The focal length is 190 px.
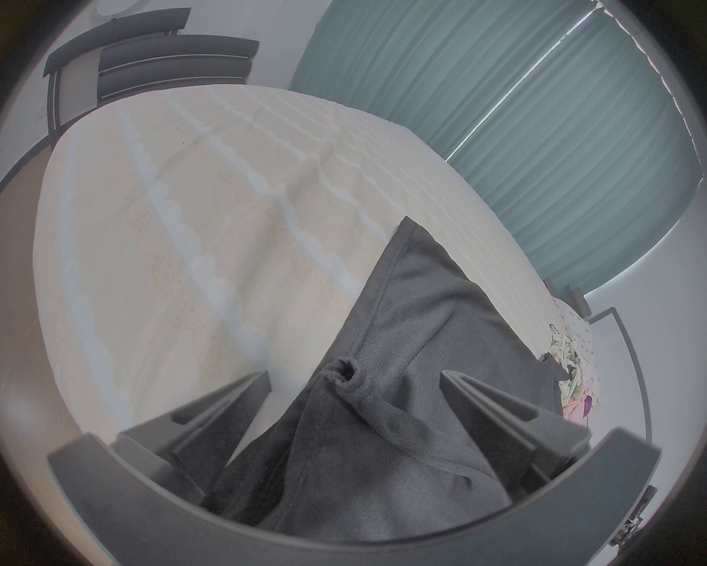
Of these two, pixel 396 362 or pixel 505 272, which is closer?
pixel 396 362

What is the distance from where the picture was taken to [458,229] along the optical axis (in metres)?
0.344

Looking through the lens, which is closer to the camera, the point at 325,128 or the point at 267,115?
the point at 267,115

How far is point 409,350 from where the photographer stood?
124 millimetres

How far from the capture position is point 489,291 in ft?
0.917

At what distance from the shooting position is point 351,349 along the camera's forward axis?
4.23 inches

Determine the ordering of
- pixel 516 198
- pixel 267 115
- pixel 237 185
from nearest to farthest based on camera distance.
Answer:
pixel 237 185 → pixel 267 115 → pixel 516 198

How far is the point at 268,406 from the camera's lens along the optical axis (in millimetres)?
77

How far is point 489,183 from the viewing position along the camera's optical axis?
1.115 m

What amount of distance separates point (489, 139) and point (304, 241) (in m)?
1.594

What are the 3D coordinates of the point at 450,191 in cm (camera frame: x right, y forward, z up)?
(29.8, 50.6, 27.6)

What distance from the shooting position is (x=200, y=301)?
0.272 feet

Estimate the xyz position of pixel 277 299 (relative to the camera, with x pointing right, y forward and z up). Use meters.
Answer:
(-0.043, 0.107, -0.010)

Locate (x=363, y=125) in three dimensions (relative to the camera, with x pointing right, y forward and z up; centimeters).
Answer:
(3.1, 44.0, 43.6)

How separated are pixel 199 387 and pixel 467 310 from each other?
0.236 m

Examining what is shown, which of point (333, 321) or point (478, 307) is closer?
point (333, 321)

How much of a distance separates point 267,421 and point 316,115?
48.8cm

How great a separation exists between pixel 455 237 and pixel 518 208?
1.395 meters

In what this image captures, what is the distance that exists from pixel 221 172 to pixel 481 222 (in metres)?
0.658

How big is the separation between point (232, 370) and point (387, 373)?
0.280ft

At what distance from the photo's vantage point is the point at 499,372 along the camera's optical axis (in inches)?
7.00

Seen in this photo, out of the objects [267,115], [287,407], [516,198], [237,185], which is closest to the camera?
[287,407]

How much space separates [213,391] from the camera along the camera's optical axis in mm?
62
